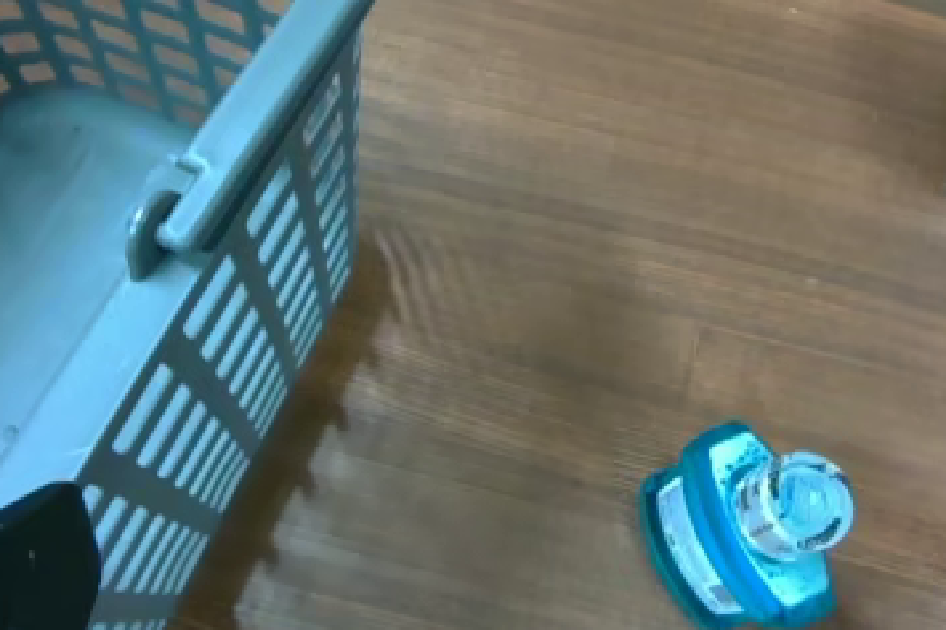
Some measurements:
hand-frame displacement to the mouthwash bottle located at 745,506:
7.6 cm to the right, then 14.9 cm down, then 15.6 cm forward.
